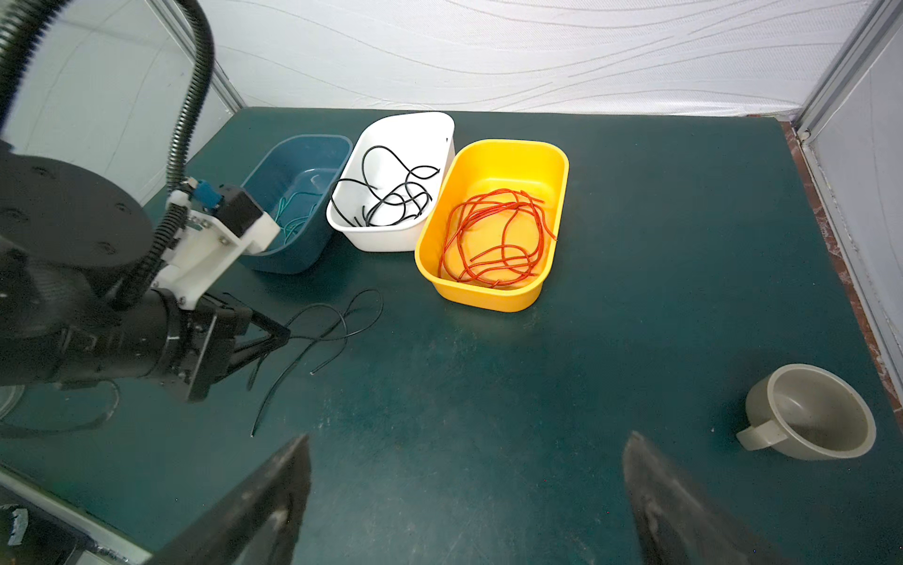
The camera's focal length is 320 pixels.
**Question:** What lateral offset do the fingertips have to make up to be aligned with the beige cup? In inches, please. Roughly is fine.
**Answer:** 12 inches right

